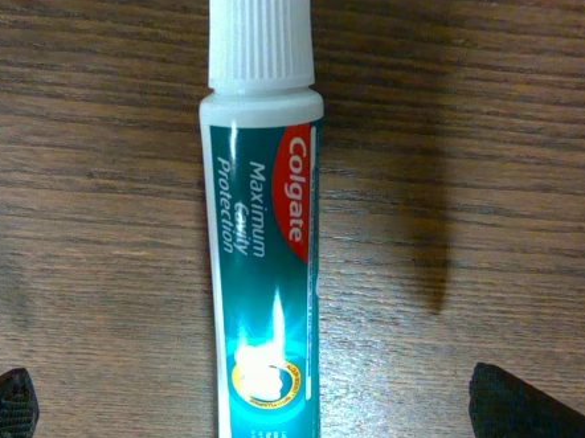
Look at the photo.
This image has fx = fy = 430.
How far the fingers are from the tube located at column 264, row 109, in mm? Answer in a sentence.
The straight-line distance between the gripper tips and the tube located at column 264, row 109 is 61 millimeters.
